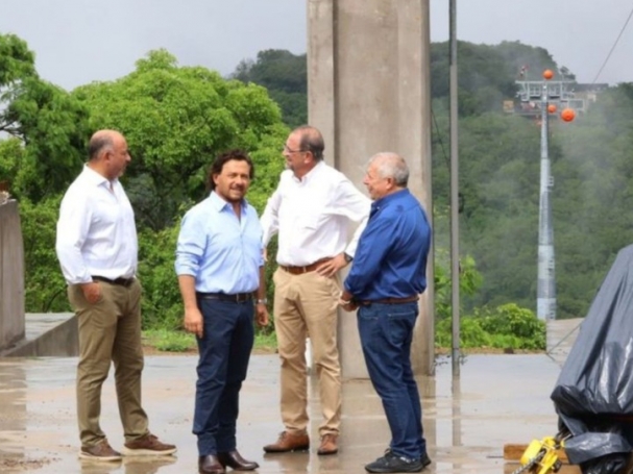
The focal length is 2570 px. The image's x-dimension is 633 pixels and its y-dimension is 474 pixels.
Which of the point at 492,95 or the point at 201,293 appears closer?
the point at 201,293

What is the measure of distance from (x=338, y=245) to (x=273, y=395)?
14.2 feet

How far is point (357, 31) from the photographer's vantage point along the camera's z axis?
1911 cm

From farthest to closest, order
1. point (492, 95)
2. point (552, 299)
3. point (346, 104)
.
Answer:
point (492, 95), point (552, 299), point (346, 104)

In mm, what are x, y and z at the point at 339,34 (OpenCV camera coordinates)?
(171, -1508, 19155)

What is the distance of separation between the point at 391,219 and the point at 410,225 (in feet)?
0.35

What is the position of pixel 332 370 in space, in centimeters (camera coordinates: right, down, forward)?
(9, 73, 1397)

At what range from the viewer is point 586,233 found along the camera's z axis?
37686 mm

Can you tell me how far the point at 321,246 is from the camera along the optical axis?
1403cm

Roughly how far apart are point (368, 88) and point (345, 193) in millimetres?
5129

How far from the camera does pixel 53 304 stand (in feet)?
216

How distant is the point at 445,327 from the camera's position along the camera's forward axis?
31818mm

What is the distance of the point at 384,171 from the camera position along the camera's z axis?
1317 cm

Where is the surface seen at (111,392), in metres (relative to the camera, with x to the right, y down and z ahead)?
(-1.46, 1.11, 18.31)

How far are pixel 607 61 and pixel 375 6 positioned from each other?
24.9m

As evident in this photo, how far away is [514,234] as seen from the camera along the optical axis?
131ft

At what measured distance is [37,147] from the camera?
6672 centimetres

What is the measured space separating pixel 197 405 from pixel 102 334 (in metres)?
0.70

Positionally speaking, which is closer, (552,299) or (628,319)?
(628,319)

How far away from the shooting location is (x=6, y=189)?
81.0 feet

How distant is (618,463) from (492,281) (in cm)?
2575

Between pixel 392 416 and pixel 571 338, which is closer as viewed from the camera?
pixel 392 416

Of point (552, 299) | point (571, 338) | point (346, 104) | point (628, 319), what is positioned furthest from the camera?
point (552, 299)
